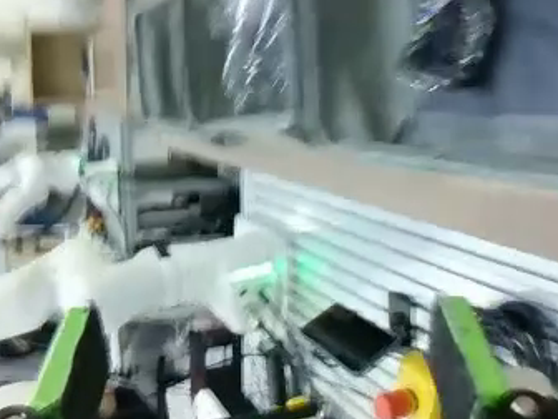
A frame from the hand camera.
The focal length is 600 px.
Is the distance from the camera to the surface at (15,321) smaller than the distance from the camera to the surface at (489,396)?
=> nope
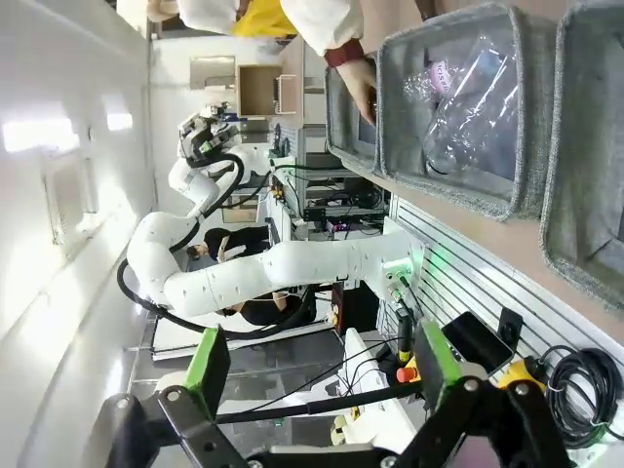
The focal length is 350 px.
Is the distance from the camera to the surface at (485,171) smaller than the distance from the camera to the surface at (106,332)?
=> yep
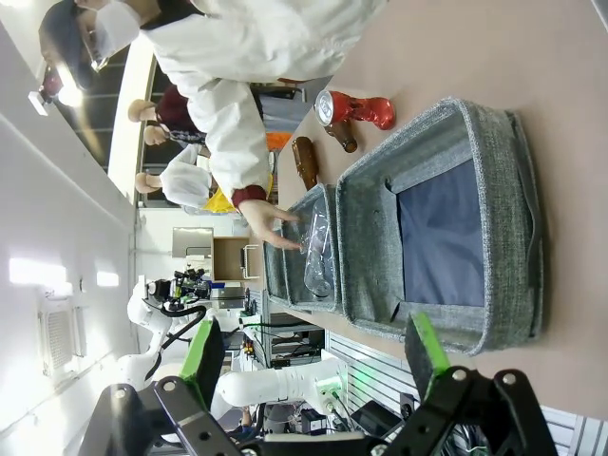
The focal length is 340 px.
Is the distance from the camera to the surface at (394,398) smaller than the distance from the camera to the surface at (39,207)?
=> yep
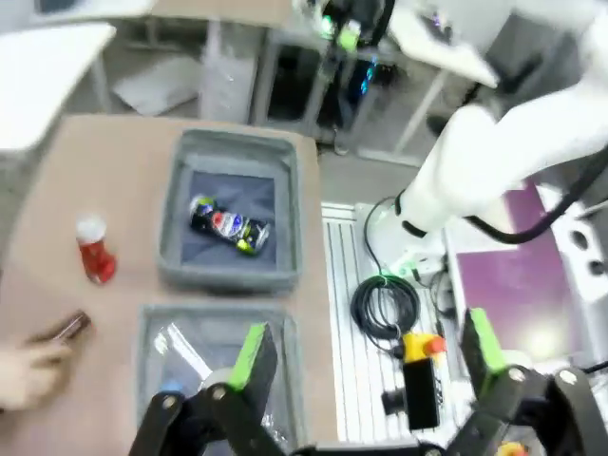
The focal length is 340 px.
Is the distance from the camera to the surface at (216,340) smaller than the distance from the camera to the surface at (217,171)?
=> yep
